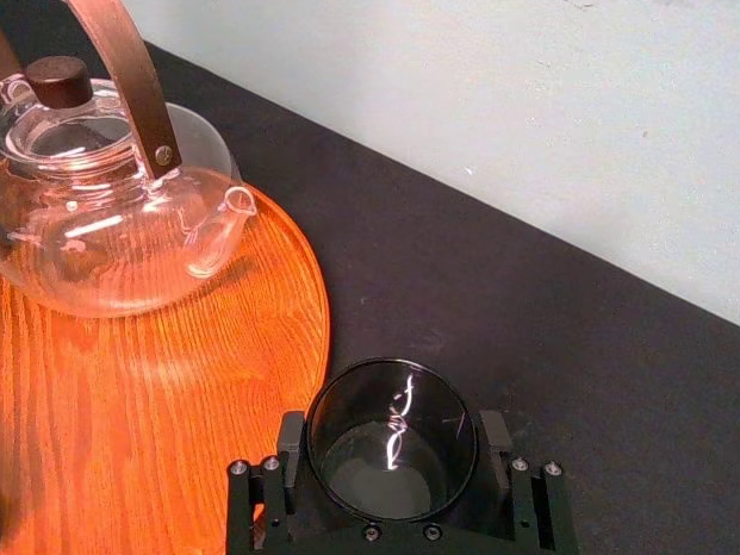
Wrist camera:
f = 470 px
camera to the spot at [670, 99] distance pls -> ~253 mm
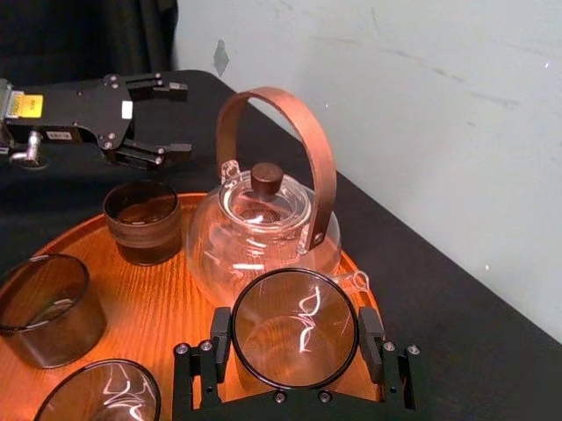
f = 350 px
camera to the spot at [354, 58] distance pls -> ~436 mm
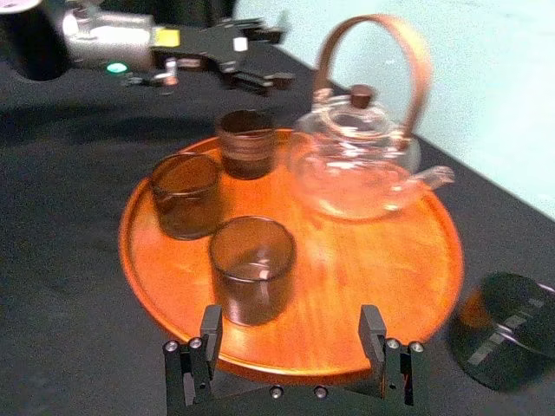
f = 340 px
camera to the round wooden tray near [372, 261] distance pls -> ~328 mm
